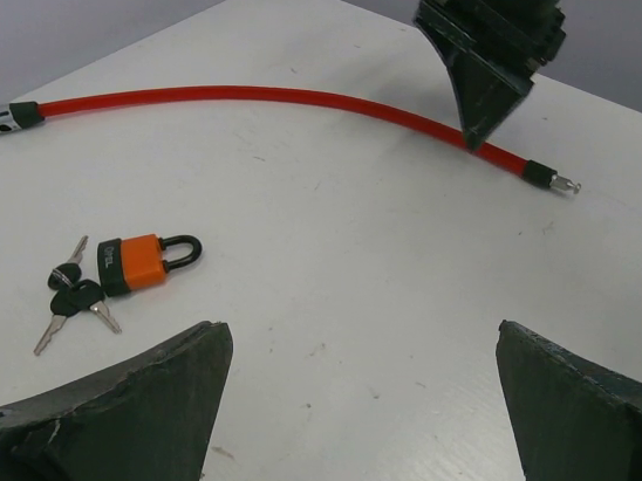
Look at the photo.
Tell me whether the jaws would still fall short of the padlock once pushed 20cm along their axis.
no

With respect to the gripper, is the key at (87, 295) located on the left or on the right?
left

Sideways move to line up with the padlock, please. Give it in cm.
16.7cm to the left

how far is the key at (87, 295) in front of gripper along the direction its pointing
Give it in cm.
approximately 11.7cm

